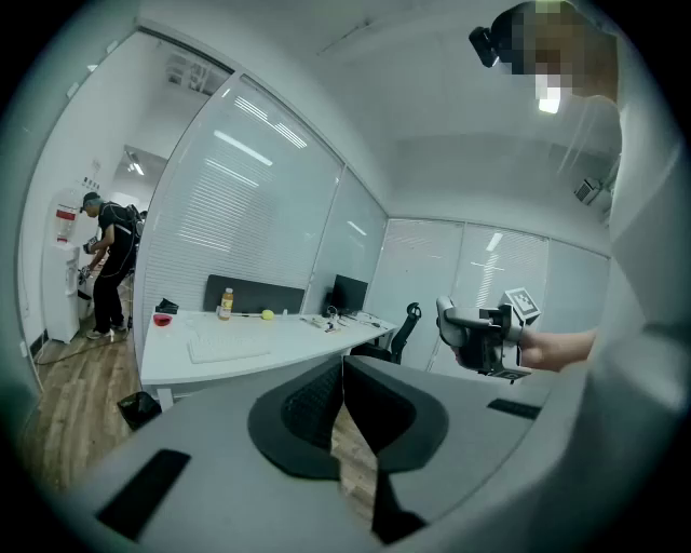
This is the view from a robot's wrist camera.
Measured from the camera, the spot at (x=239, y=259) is 3 ft away.
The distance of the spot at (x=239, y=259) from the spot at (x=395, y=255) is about 7 ft.
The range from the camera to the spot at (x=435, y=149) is 7 ft.
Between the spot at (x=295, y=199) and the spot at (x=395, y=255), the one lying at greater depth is the spot at (x=395, y=255).
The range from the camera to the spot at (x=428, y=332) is 6 ft.
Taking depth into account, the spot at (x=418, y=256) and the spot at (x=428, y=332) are 3 ft apart.
